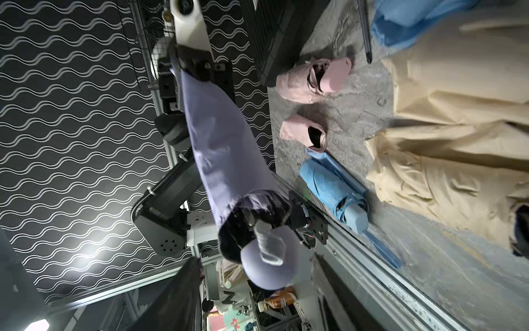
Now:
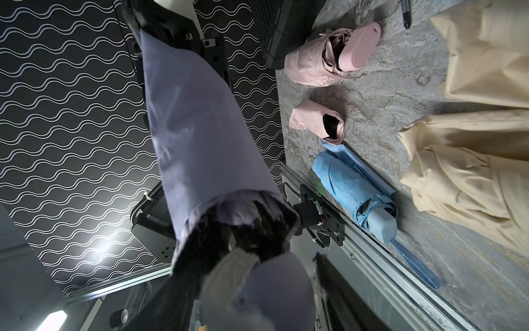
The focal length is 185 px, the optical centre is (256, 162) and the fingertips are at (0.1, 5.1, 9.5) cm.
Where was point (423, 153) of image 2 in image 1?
[380, 156]
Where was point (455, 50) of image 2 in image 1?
[396, 83]
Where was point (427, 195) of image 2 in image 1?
[384, 187]
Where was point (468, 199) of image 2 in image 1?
[408, 187]
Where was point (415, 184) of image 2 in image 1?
[376, 179]
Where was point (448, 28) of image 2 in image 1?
[392, 67]
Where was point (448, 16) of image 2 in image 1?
[390, 59]
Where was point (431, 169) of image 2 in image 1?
[385, 167]
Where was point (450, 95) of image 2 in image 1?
[397, 114]
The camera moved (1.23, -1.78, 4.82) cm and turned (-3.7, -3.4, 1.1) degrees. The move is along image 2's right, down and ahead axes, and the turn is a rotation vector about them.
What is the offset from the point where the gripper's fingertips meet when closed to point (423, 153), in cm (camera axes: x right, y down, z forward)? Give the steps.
In image 1: (380, 156)
Lens distortion: small
Without the rotation = (380, 156) rotated by (3.7, 3.4, -1.1) degrees = (397, 141)
Shift in x = 397 - 423 = -26 px
Pixels from centre = 397 - 256 = 141 px
Depth = (focal length · move right - pixels from centre · move ahead) / shift = (185 · 1.23 - 141 · 4.82) / (-26) = (227.55 - 679.62) / (-26) = -452.07 / (-26) = 17.4 cm
Right of the camera = (x - centre x) · depth / focal length = (423 - 256) · 17.4 / 185 = 15.7 cm
Down from the camera = (y - centre y) · depth / focal length = (153 - 162) · 17.4 / 185 = -0.8 cm
From the fingertips = (right, down, depth) - fingertips = (15.7, -0.8, 17.4) - (0.1, 5.1, 9.5) = (15.6, -5.9, 7.9) cm
Between the fingers? no
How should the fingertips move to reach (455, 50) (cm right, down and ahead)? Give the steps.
In image 1: (396, 83)
Lens distortion: small
Without the rotation = (396, 83) rotated by (3.7, 3.4, -1.1) degrees = (417, 61)
Shift in x = 417 - 455 = -38 px
Pixels from centre = 417 - 256 = 161 px
Depth = (focal length · move right - pixels from centre · move ahead) / shift = (185 · 1.23 - 161 · 4.82) / (-38) = (227.55 - 776.02) / (-38) = -548.47 / (-38) = 14.4 cm
Right of the camera ≈ 15.6 cm
Down from the camera ≈ -8.1 cm
From the fingertips = (right, down, depth) - fingertips = (15.6, -8.1, 14.4) - (0.1, 5.1, 9.5) = (15.5, -13.2, 4.9) cm
Between the fingers? no
